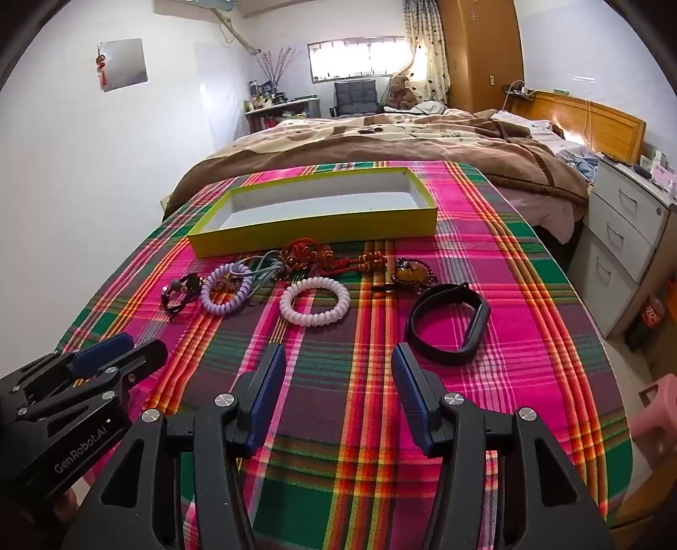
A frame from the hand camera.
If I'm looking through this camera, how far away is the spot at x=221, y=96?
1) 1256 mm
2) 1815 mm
2

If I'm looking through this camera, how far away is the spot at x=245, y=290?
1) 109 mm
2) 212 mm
2

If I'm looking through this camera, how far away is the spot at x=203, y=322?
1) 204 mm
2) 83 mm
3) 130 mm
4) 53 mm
1

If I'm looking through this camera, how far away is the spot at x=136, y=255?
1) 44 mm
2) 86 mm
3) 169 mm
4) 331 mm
4

